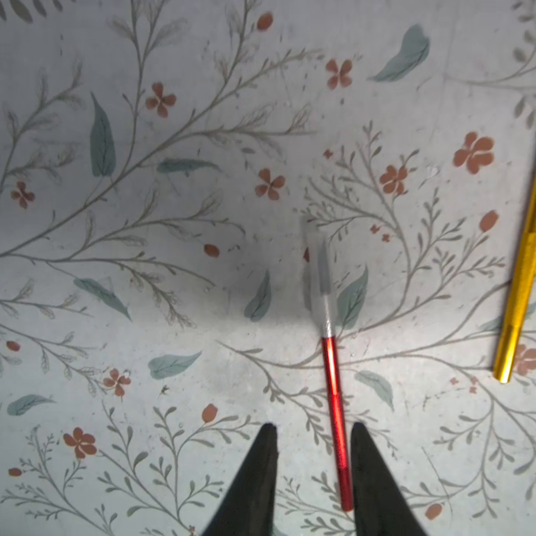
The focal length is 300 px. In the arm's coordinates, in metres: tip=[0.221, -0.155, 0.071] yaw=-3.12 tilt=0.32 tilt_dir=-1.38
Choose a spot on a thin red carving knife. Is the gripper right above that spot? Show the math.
Thin red carving knife: pixel (332, 403)
Spot straight below the gripper: (316, 354)
Offset right in the picture ~ 0.009 m
Offset up in the picture ~ -0.021 m
Picture right, in the arm's axes = (cos(yaw), sin(yaw)) = (cos(-3.12), sin(-3.12)) = (-1.000, -0.022)
Picture up, in the arm's axes = (-sin(yaw), cos(yaw)) = (0.022, -1.000)
Move = offset right * picture right + offset up * picture up = 0.009 * (-1.000, -0.022) + (-0.021) * (0.022, -1.000) = (-0.009, 0.021) m
Goal = tip + move = (0.221, -0.155) + (-0.009, 0.021) = (0.212, -0.134) m
Distance to move = sqrt((-0.009)**2 + 0.021**2) = 0.023 m
Lined up (within 0.02 m)? 0.023 >= 0.02, so no
